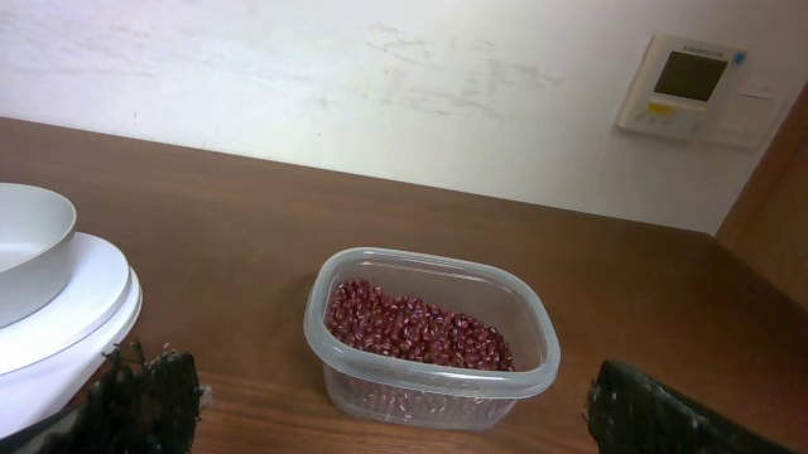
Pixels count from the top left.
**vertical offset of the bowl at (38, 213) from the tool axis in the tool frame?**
down 4.0 cm

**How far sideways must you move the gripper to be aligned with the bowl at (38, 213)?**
left 25.8 cm

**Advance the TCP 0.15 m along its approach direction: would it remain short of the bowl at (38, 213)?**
yes

